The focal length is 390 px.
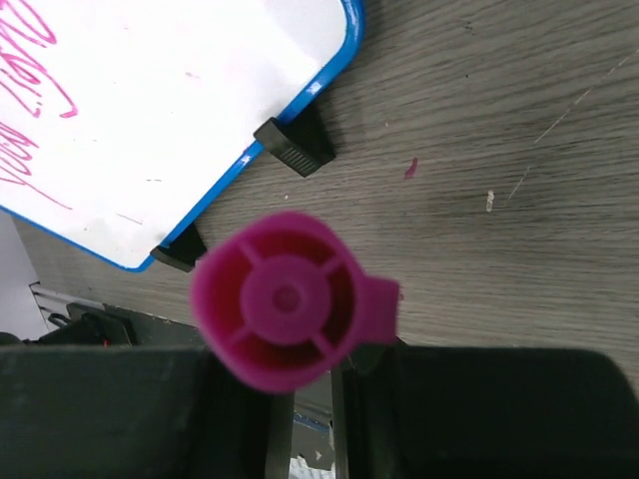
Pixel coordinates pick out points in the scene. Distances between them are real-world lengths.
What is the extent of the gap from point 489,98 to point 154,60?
132 millimetres

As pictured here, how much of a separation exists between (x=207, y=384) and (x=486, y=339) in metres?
0.165

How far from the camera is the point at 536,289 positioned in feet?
0.509

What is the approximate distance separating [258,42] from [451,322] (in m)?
0.146

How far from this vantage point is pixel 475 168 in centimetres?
15.3

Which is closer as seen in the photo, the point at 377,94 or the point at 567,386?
the point at 567,386

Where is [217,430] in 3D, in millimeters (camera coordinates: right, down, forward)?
(-11, 21, 43)

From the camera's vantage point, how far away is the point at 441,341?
0.192 meters

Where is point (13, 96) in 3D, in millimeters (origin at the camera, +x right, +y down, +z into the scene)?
(-153, -71, 192)

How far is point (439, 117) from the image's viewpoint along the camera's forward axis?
0.506ft

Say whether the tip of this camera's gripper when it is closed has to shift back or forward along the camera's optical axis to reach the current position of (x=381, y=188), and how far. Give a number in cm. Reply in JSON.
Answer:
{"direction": "forward", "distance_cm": 3.3}

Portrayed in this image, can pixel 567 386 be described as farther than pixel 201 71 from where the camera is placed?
No

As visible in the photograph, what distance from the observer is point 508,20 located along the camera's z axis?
12.9cm

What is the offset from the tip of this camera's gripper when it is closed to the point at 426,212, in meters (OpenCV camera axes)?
(0.050, -0.030, 0.023)

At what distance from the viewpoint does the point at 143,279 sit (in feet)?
1.260

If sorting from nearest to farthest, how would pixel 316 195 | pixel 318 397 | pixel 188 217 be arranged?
pixel 316 195, pixel 188 217, pixel 318 397

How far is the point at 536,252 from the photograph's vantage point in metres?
0.150

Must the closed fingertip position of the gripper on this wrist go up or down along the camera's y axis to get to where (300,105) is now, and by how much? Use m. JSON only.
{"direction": "up", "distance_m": 0.072}

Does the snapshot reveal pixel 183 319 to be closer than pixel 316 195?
No

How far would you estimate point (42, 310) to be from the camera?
71.1 cm

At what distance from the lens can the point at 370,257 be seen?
201 millimetres

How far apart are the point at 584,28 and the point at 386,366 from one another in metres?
0.133

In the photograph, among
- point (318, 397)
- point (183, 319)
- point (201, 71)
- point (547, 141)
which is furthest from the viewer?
point (183, 319)

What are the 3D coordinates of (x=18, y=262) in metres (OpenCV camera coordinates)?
(-0.544, 0.043, 0.695)

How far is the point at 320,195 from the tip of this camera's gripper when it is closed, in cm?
7.0

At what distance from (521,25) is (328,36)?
0.209 ft

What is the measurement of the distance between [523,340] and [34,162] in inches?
11.16
